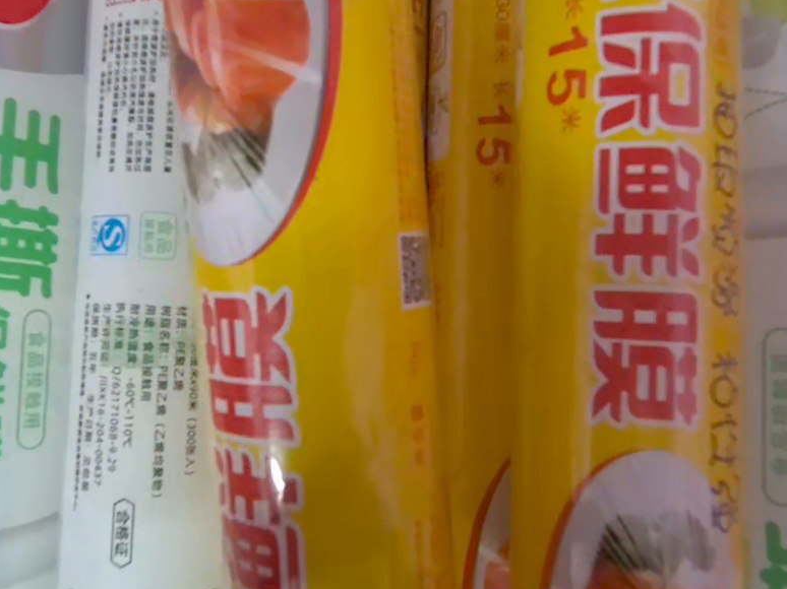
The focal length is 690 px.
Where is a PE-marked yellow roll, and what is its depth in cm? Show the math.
Location: (626, 211)
Endpoints: (518, 297), (740, 299)
Apparent size = sqrt((740 - 518)^2 + (299 - 297)^2) = 222 px
Real size ≈ 3.7 cm
Distance from the camera = focal length * real size / apparent size = 690 * 3.7 / 222 = 11.5 cm
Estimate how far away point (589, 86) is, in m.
0.12
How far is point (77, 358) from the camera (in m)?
0.16
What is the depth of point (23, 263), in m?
0.17
